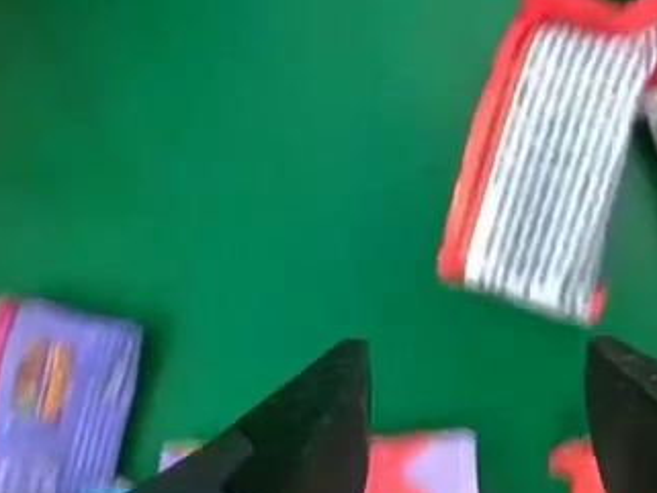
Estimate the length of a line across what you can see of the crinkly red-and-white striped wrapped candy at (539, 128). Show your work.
Physical size ≈ 3.2 cm
Edges: (474, 111), (624, 152)
Size in the image = √((624 - 474)² + (152 - 111)²) = 156 px
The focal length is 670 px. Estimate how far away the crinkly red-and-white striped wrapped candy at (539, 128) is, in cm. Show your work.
Depth = focal length · physical size / size in the image = 670 · 3.2 / 156 = 13.7 cm
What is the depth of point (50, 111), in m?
0.166
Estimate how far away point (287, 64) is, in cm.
15.9
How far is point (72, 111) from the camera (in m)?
0.165
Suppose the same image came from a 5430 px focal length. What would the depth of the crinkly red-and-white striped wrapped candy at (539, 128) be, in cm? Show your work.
Depth = focal length · physical size / size in the image = 5430 · 3.2 / 156 = 111.4 cm
